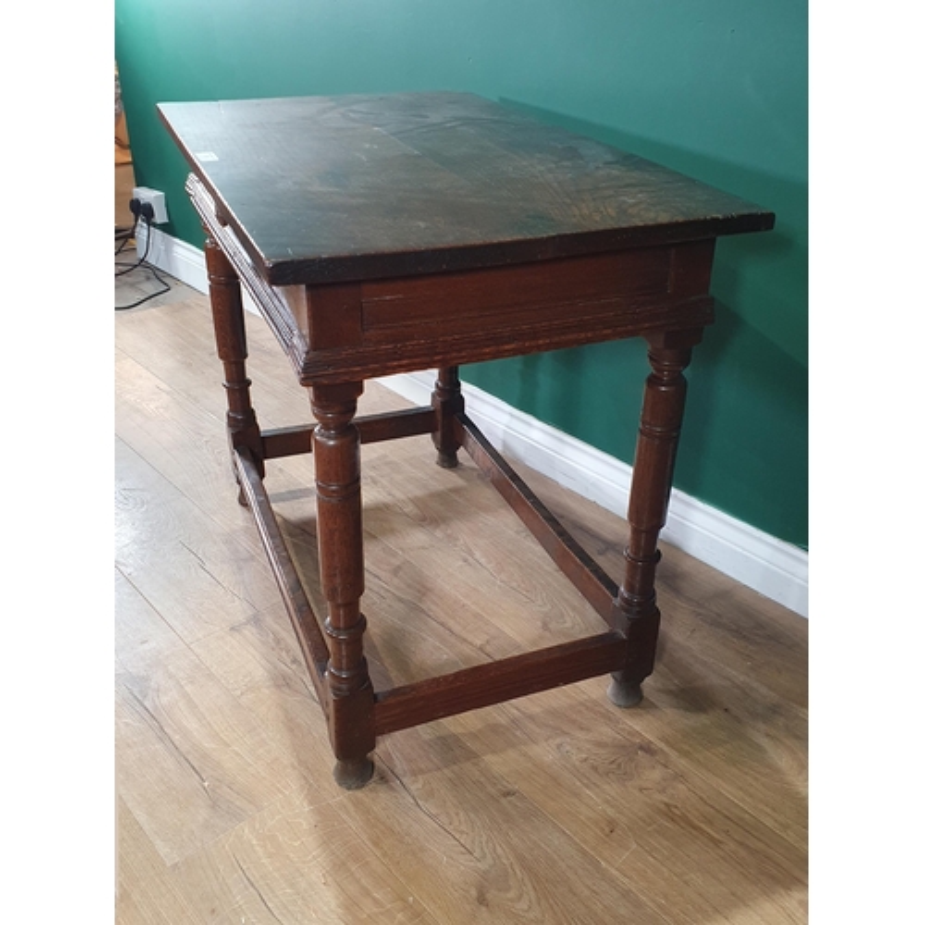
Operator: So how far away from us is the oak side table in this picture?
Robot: 1.87 metres.
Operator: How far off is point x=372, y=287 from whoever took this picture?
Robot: 1.83 metres.
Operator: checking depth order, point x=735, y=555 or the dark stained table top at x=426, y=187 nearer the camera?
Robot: The dark stained table top at x=426, y=187.
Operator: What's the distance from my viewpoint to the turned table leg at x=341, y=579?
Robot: 2.02 metres.
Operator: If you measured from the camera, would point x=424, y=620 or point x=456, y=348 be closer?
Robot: Point x=456, y=348.
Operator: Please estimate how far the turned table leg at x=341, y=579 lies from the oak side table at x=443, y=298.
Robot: 0.43 metres.
